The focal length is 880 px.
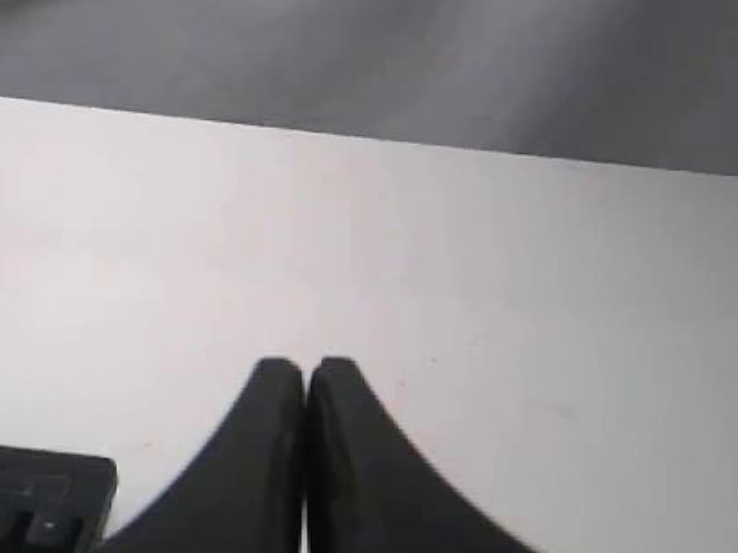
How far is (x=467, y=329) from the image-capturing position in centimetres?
49.7

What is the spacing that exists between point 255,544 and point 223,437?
0.021 metres

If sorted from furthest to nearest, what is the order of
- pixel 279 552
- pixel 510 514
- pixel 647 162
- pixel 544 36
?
pixel 647 162
pixel 544 36
pixel 510 514
pixel 279 552

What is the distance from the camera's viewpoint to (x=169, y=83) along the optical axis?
0.947 metres

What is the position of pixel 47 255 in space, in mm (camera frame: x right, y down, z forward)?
(-187, -12, 502)

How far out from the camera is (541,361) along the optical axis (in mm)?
484

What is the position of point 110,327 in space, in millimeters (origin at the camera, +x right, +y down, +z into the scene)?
(-135, 27, 455)

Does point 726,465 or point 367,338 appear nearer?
point 726,465

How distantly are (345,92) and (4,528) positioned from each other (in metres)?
0.706

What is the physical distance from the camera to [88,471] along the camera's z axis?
0.344m

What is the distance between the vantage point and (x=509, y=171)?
2.212 ft

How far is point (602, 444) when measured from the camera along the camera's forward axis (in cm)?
43.8

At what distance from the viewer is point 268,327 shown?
47.4cm

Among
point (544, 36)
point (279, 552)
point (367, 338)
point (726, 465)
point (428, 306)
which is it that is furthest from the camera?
point (544, 36)

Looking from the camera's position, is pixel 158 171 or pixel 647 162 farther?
pixel 647 162

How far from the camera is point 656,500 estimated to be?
16.25 inches

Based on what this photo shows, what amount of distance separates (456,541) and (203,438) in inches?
13.41

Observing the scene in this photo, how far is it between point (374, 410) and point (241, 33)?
0.872m

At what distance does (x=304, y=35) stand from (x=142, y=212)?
424 mm

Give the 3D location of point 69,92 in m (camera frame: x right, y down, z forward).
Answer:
(-0.334, -0.205, 0.955)

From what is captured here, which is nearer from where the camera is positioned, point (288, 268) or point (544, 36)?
point (288, 268)

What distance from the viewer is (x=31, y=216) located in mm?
535

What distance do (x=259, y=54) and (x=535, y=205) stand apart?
421 millimetres
